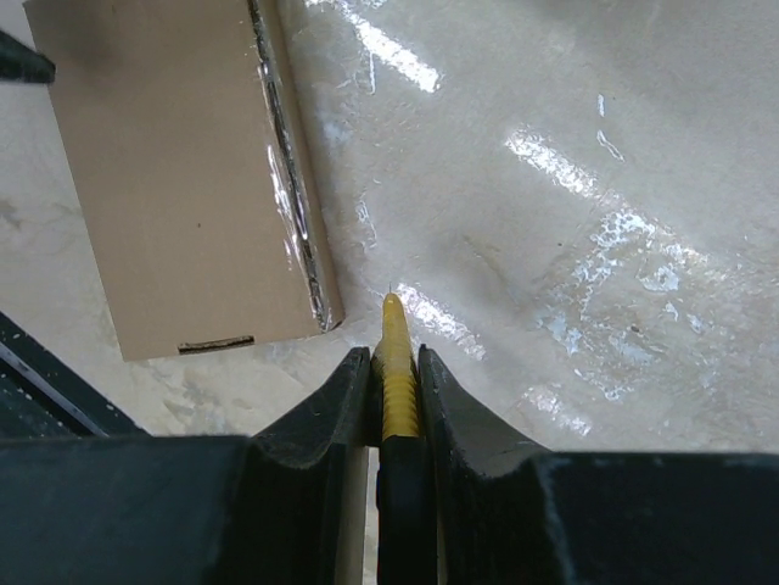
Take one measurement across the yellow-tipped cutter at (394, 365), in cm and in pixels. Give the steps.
Actual size ~ 1.0 cm
Endpoints: (376, 367), (413, 364)
Size in pixels = sqrt((413 - 376)**2 + (367 - 364)**2) = 37 px
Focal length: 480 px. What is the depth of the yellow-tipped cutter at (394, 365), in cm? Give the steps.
Depth = focal length * actual size / size in pixels = 480 * 1.0 / 37 = 13.0 cm
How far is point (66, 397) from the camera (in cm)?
34.3
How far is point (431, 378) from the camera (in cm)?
11.2
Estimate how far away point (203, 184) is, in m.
0.244
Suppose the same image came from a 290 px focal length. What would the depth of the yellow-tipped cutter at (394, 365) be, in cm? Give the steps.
Depth = focal length * actual size / size in pixels = 290 * 1.0 / 37 = 7.8 cm
